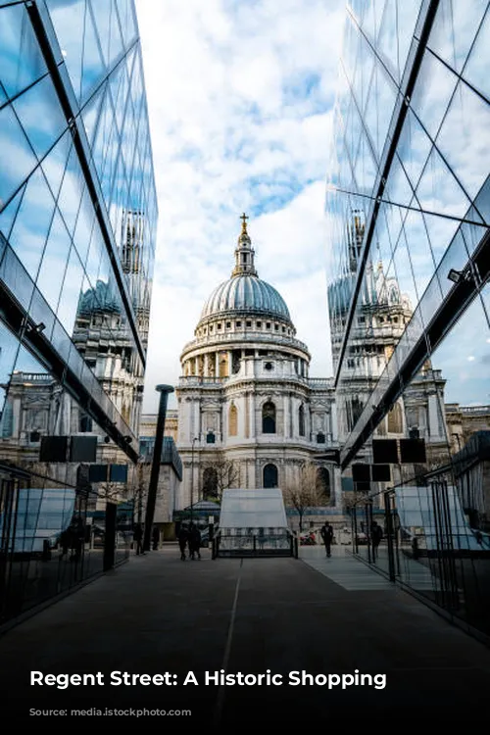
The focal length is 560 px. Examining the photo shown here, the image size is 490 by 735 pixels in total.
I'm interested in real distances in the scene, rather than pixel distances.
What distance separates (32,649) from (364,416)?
2064 centimetres

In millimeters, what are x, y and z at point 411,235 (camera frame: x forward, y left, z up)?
(14070, -4168, 3307)

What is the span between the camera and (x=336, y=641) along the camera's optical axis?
7.83m

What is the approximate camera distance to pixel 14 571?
30.7ft

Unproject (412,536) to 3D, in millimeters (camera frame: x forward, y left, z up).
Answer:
(12773, -3806, -3851)

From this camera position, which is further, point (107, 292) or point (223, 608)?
point (107, 292)

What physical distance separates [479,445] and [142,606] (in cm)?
718

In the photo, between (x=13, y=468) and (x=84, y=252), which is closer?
(x=13, y=468)

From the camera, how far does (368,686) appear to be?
5832mm

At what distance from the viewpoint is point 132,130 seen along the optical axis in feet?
78.2

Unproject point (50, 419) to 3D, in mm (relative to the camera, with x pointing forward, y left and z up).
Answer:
(14703, 5100, -1375)

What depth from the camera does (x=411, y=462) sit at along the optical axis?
14.3 metres

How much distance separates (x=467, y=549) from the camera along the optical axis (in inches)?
345

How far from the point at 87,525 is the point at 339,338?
22282mm

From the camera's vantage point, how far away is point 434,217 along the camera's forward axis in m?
11.6

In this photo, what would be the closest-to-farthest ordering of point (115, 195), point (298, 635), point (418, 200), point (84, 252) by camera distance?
point (298, 635)
point (418, 200)
point (84, 252)
point (115, 195)

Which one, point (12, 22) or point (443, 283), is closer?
point (12, 22)

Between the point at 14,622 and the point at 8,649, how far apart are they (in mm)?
1713

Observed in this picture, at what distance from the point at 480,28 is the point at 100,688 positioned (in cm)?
985

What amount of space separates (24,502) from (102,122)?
1225cm

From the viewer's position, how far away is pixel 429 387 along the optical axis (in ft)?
45.8

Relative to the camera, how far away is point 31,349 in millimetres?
12789

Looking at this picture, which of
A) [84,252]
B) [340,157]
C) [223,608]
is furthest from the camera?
[340,157]
